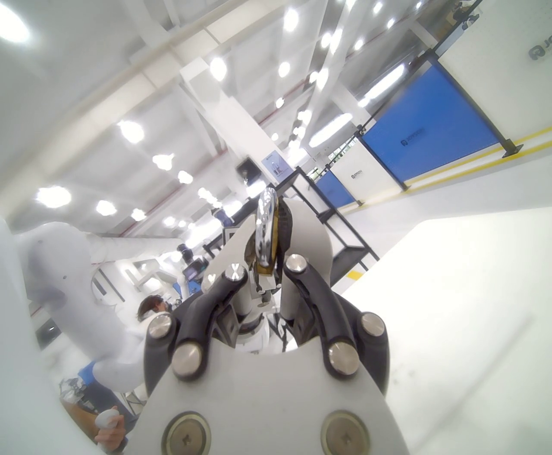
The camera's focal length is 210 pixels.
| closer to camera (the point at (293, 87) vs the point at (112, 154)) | the point at (112, 154) |
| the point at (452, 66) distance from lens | 162 cm |
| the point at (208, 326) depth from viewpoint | 7 cm |
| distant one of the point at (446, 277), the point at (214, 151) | the point at (214, 151) |
